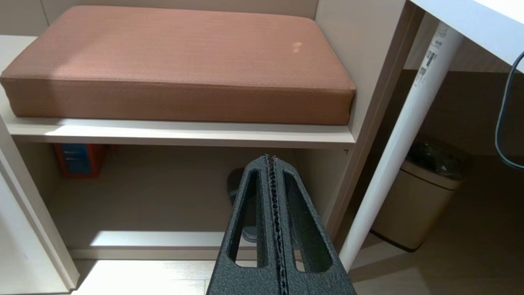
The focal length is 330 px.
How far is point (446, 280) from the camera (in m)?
0.917
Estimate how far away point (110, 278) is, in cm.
87.6
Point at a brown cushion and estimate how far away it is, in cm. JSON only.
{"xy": [123, 63], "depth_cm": 65.3}
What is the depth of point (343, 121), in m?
0.692
